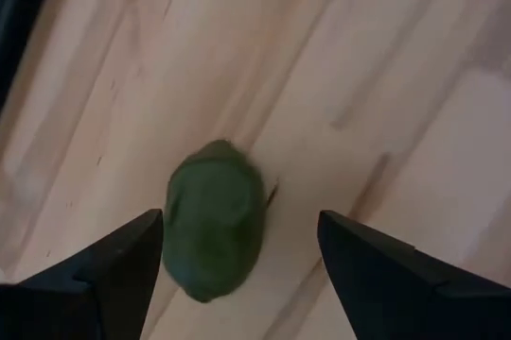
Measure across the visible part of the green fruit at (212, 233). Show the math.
Real span ≈ 8.5 cm
Opposite edges: (205, 302), (223, 140)
Span in pixels = √((223 - 205)² + (302 - 140)²) = 163 px
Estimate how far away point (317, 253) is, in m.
0.160
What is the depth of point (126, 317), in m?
0.074
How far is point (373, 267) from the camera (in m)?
0.076
